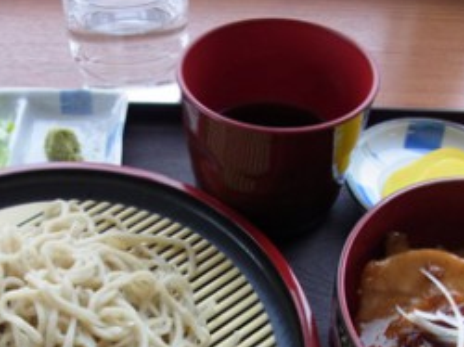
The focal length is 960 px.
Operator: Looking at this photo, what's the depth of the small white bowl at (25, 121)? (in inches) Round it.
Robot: about 20 inches
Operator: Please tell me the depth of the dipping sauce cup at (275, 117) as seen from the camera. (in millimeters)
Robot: about 455 millimeters
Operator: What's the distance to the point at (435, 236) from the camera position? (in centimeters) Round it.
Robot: about 40 centimeters
